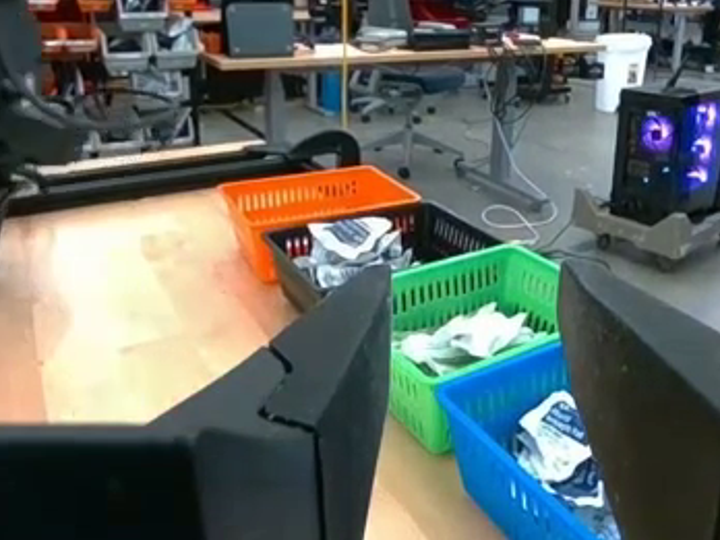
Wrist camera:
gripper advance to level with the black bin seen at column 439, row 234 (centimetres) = 40.8
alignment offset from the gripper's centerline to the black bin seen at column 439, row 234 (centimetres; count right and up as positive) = 1.5, -18.8
